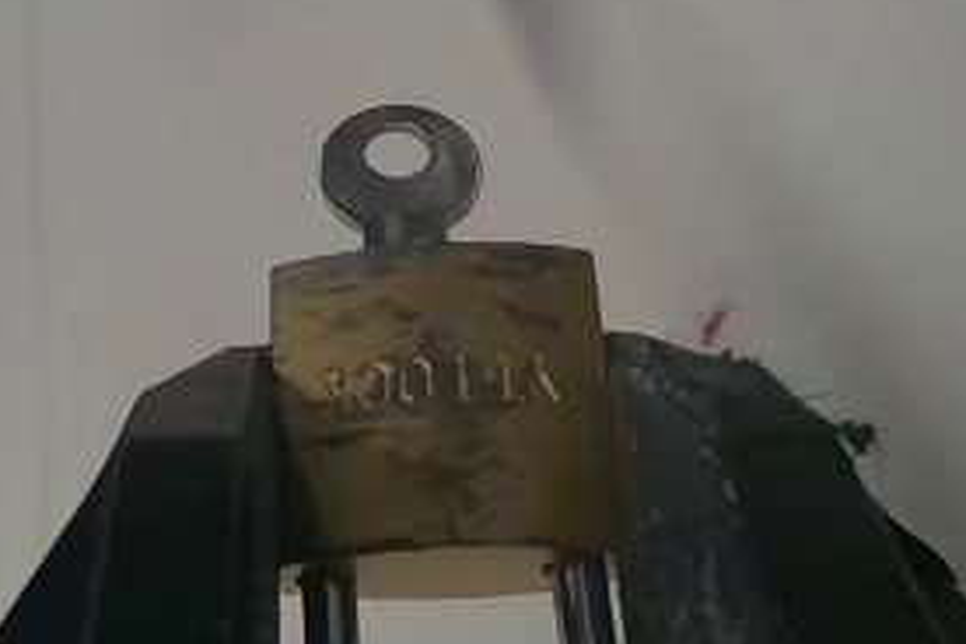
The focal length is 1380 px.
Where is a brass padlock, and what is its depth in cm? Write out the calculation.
Location: (442, 369)
Endpoints: (306, 493), (613, 477)
Span in pixels = sqrt((613 - 306)**2 + (493 - 477)**2) = 307 px
Physical span ~ 2.0 cm
Depth = focal length * physical span / span in pixels = 1380 * 2.0 / 307 = 9.0 cm
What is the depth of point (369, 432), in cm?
9.2
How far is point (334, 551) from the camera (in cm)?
9.0
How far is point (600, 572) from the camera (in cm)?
9.3
